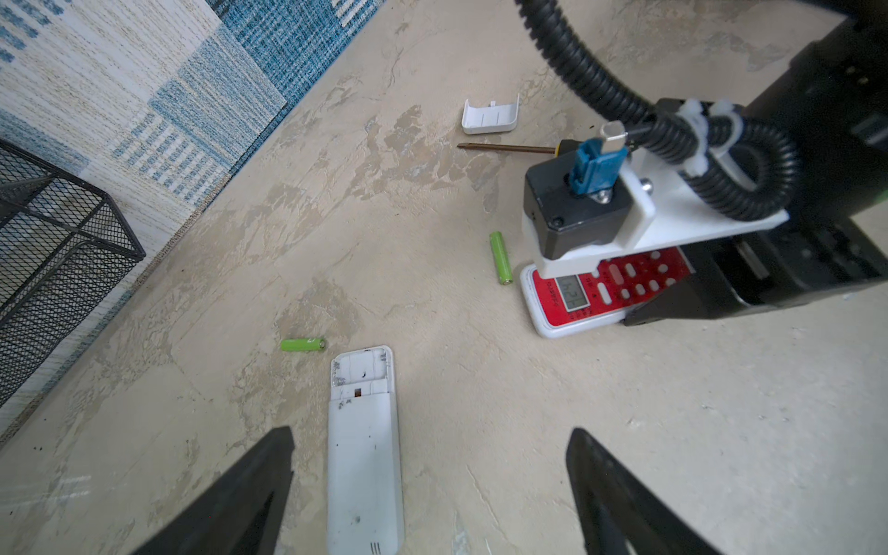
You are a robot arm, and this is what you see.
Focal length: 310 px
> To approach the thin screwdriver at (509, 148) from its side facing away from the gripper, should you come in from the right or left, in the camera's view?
Right.
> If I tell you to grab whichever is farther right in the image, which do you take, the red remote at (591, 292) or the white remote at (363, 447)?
The red remote.
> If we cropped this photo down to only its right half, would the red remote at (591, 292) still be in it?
Yes.
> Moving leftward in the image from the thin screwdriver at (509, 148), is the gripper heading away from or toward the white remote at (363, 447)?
Toward.
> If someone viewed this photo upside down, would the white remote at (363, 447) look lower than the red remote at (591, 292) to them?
No.
